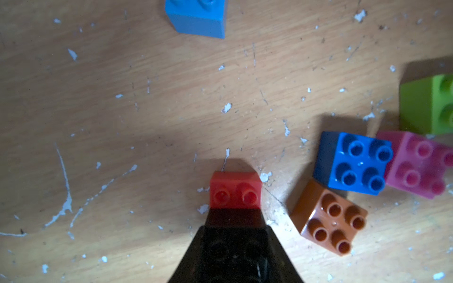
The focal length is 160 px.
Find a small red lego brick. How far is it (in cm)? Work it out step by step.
Location: (235, 191)
Edge pixels: (209, 189), (261, 190)
Span in pixels = sqrt((261 - 209)**2 + (190 - 189)**2) = 52 px
Physical span ~ 3.1 cm
Distance from the camera = focal length * physical span / span in pixels = 160 * 3.1 / 52 = 9.5 cm
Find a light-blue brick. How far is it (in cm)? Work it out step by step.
Location: (197, 17)
Edge pixels: (167, 14), (226, 19)
Span in pixels = sqrt((226 - 167)**2 + (19 - 14)**2) = 59 px
Physical span ~ 3.1 cm
Distance from the camera = focal length * physical span / span in pixels = 160 * 3.1 / 59 = 8.4 cm
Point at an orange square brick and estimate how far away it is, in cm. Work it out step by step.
Location: (328, 219)
Edge pixels: (314, 242), (340, 197)
Span in pixels = sqrt((340 - 314)**2 + (242 - 197)**2) = 52 px
Physical span ~ 3.0 cm
Distance from the camera = focal length * physical span / span in pixels = 160 * 3.0 / 52 = 9.2 cm
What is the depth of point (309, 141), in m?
0.110
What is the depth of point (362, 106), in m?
0.108
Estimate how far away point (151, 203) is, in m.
0.113
